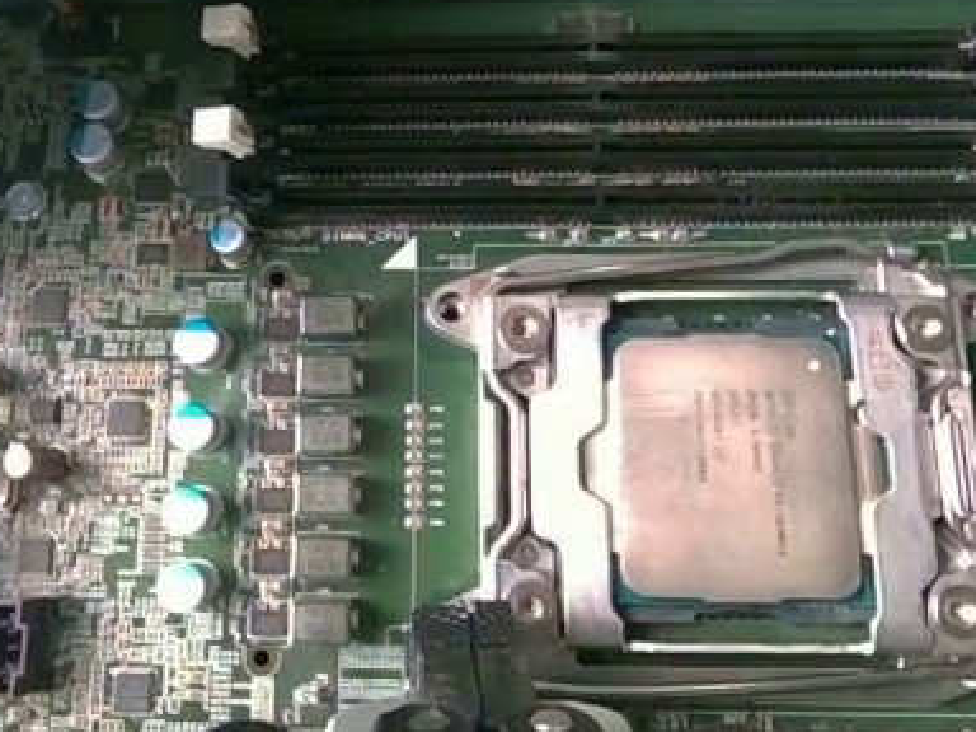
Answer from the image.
Operator: From the cpu at pixel 733,466, how far is the motherboard at pixel 357,400?
Robot: Around 6.5 cm
Operator: The cpu at pixel 733,466 — how wide is it in reality?
Robot: Around 4.4 cm
Operator: How far into the scene is the motherboard at pixel 357,400, counting from the camera?
Robot: Around 18.0 cm
Operator: At what distance from the camera does the cpu at pixel 733,466 appear?
Robot: Around 16.6 cm
